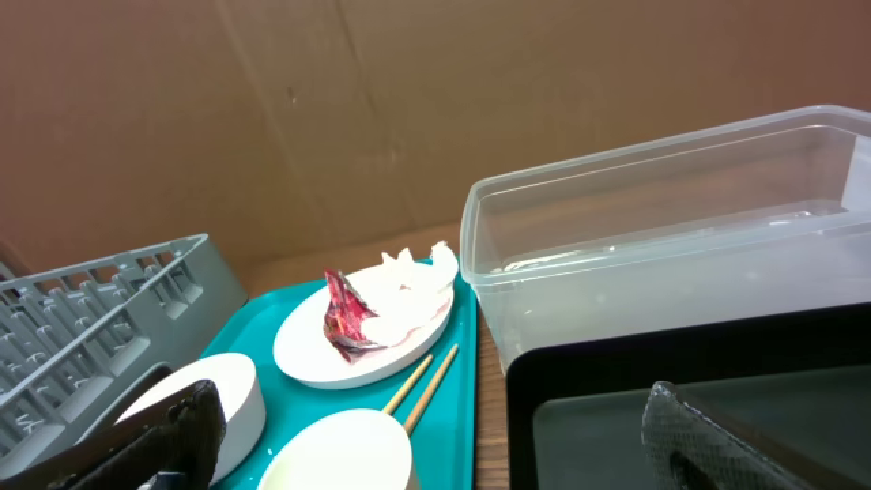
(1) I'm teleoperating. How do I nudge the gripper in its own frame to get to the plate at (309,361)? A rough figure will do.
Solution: left by 12 cm, then down by 21 cm, then forward by 26 cm
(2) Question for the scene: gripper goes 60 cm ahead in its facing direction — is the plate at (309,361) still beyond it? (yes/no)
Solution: no
